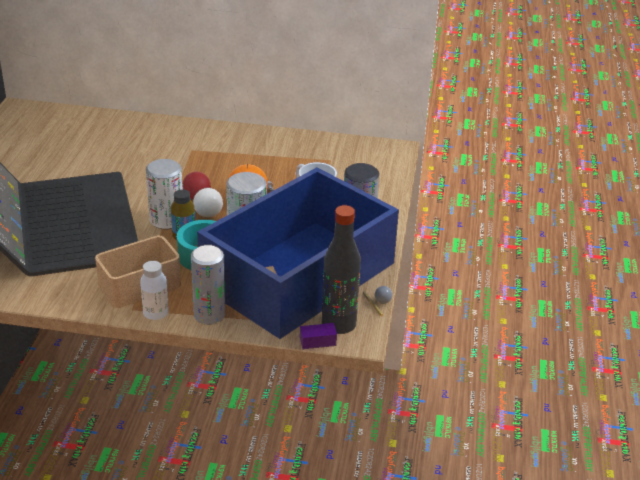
the block @ 318,336 vs the surface at 125,12, which is further away
Answer in a sentence.
The surface at 125,12 is deeper.
Quick check: how far is the block @ 318,336 from the can @ 162,190 (meters)? Tell me briefly.
Looks like 0.44 m.
Need the closer of the ball @ 208,202 and the surface at 407,323 to the camera. Answer in a sentence.
Pretty sure it's the ball @ 208,202.
